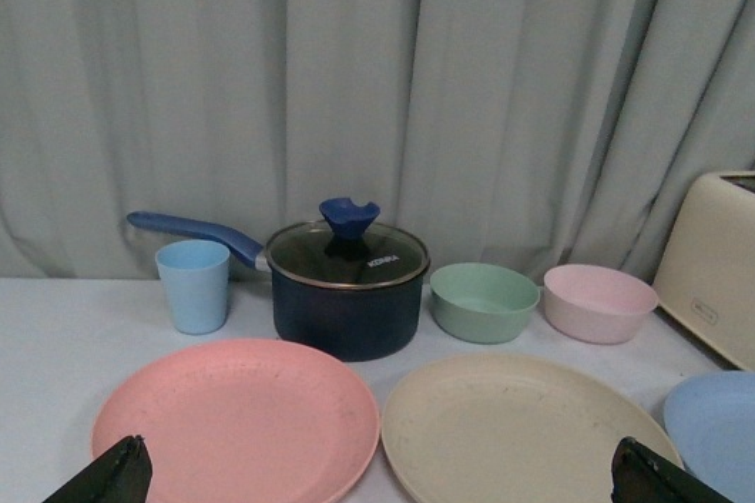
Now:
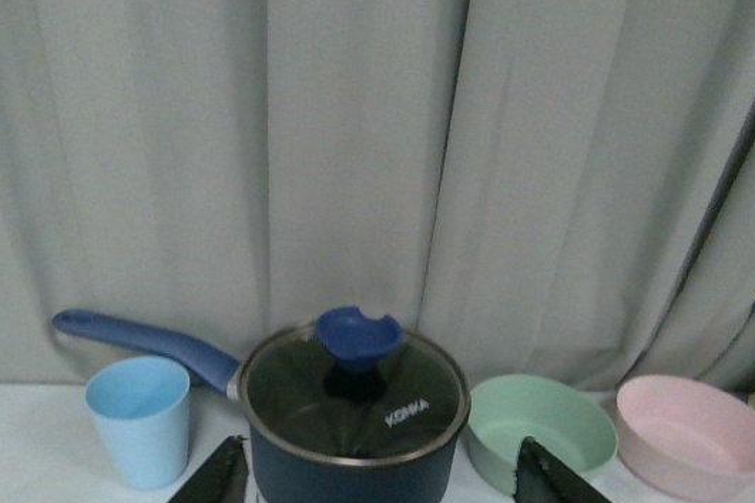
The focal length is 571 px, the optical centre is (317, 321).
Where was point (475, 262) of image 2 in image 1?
[434, 170]
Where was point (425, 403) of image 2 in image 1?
[396, 257]
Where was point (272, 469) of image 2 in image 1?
[289, 304]
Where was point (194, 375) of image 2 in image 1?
[232, 249]
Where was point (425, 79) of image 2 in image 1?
[393, 32]
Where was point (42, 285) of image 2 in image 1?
[119, 191]
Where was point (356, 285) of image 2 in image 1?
[349, 189]
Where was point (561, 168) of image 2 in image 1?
[491, 96]
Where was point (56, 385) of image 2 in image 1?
[121, 279]
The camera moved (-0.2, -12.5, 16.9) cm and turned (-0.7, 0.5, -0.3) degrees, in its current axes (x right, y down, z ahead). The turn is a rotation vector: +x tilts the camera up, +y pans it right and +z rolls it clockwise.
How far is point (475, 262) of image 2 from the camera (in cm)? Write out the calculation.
In image 1: (434, 170)
Lens distortion: small
Without the rotation = (434, 170) rotated by (0.7, -0.5, 0.3) degrees = (430, 163)
Shift in y = 163 − 262 = -99 px
Pixels from centre = 163 − 321 = -158 px
Depth = (focal length × move down − pixels from centre × move ahead) ÷ shift = (571 × (-12.5) − (-158) × 16.9) ÷ (-99) = (-7137.5 − (-2670.2)) ÷ (-99) = -4467.3 ÷ (-99) = 45.1 cm
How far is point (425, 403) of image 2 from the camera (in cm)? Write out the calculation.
In image 1: (396, 257)
Lens distortion: small
Without the rotation = (396, 257) rotated by (0.7, -0.5, 0.3) degrees = (391, 250)
Shift in y = 250 − 403 = -153 px
Pixels from centre = 250 − 321 = -71 px
Depth = (focal length × move down − pixels from centre × move ahead) ÷ shift = (571 × (-12.5) − (-71) × 16.9) ÷ (-153) = (-7137.5 − (-1199.9)) ÷ (-153) = -5937.6 ÷ (-153) = 38.8 cm
